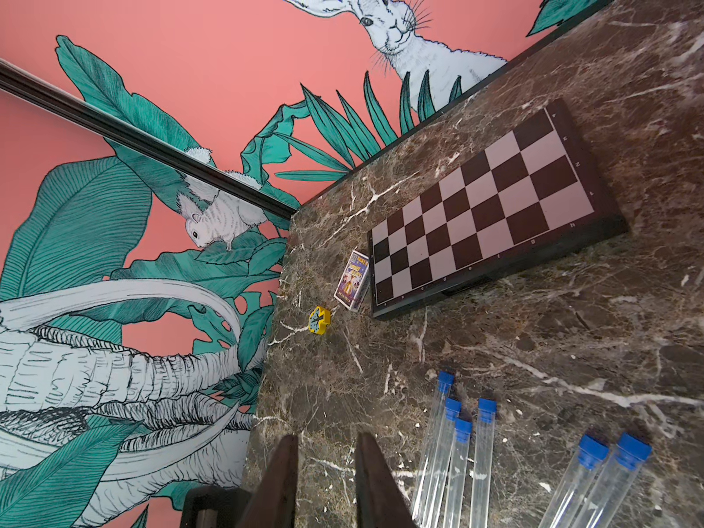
Q: Guess how far the tight group at (456, 438) is from the lens. Say it as you would aloud.
A: Three hundred twenty-one millimetres.
Q: Give me the range from the camera to the spot at pixel (1, 347). Say it as you would aloud.
A: Four hundred sixty-two millimetres.
Q: In three-dimensional space, how far apart are the tight group at (456, 438) and the spot at pixel (347, 219)? Say it as you would aloud.
A: Four hundred eight millimetres.
Q: please estimate depth for the spot at pixel (251, 413)
Say it as you would aloud.
A: Seven hundred thirty-seven millimetres.
Q: The spot at pixel (262, 72) is less than 900 millimetres from camera, true?
A: Yes.
Q: Please determine how far apart the spot at pixel (357, 232) and the spot at pixel (251, 413) are. Say it as you would aloud.
A: Five hundred twenty-three millimetres.
